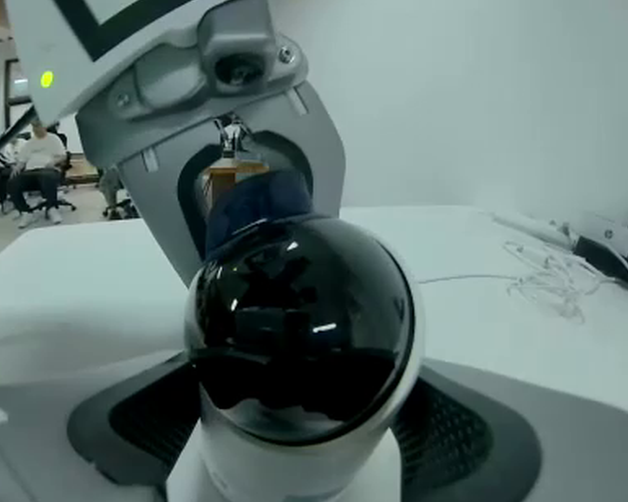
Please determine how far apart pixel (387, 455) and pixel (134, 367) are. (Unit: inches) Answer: About 4.9 inches, straight-line.
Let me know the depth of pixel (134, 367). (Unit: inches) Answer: Roughly 3.0 inches from the viewpoint.
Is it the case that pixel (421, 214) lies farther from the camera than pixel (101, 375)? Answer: yes
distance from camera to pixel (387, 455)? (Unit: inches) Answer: Looks like 4.2 inches.
